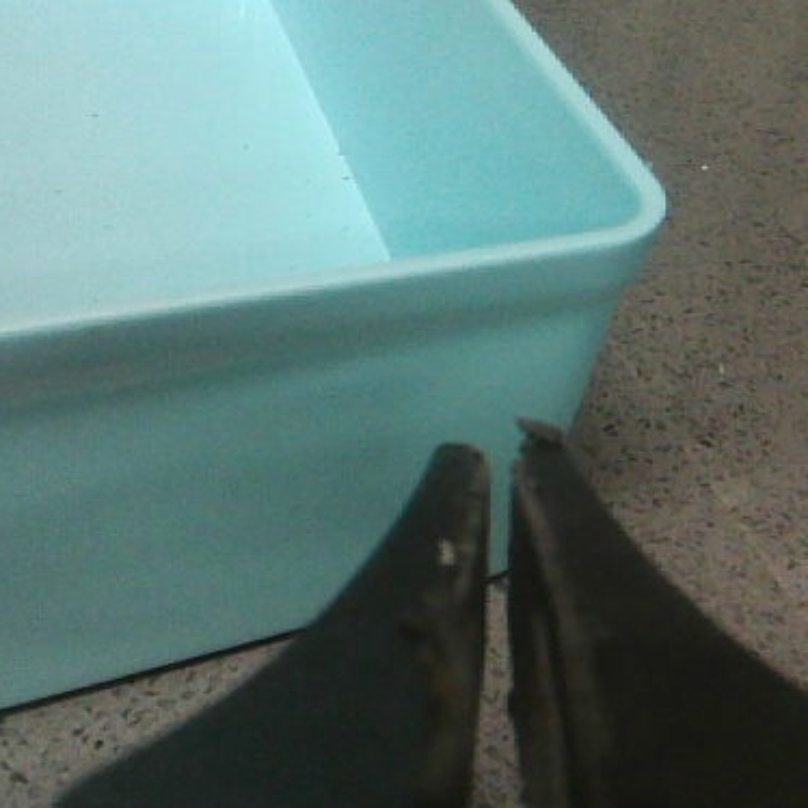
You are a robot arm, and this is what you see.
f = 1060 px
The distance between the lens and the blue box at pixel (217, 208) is 12.4 inches.
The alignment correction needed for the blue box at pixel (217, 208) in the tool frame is 3.2 inches to the left and 0.9 inches down.
